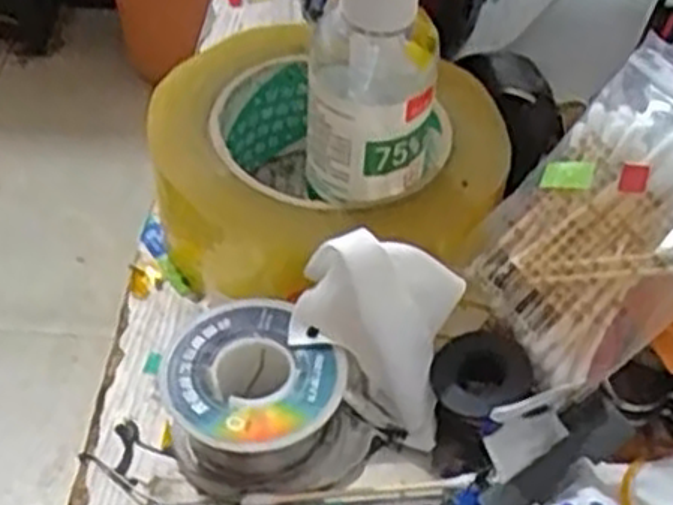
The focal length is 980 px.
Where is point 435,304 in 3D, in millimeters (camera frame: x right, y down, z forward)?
(30, 16, 291)

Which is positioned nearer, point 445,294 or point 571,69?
point 445,294

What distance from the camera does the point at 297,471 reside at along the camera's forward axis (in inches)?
11.49

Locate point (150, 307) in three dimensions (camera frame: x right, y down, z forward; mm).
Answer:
(-64, 19, 341)

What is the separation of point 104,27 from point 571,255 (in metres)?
1.481

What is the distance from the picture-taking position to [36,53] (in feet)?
5.435

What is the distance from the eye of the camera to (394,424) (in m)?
0.307

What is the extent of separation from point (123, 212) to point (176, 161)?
1.092 m

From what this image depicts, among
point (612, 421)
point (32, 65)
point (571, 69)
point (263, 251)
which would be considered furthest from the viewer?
point (32, 65)

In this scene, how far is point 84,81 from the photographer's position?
165.2 centimetres

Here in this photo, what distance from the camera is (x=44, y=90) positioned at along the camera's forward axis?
164.6 cm

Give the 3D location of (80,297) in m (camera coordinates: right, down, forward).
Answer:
(-0.346, 0.061, 1.338)

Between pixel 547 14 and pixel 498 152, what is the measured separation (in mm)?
128

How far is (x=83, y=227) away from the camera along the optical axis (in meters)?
1.394

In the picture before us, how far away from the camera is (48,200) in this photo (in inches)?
55.79

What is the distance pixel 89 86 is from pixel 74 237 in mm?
364

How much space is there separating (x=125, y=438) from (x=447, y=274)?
0.112 meters

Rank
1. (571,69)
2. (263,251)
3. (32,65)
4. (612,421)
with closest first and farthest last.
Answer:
(612,421), (263,251), (571,69), (32,65)

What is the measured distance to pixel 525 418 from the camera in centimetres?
28.9

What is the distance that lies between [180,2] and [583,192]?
3.765 feet

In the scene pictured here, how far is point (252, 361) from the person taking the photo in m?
0.291

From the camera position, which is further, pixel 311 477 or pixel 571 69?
pixel 571 69
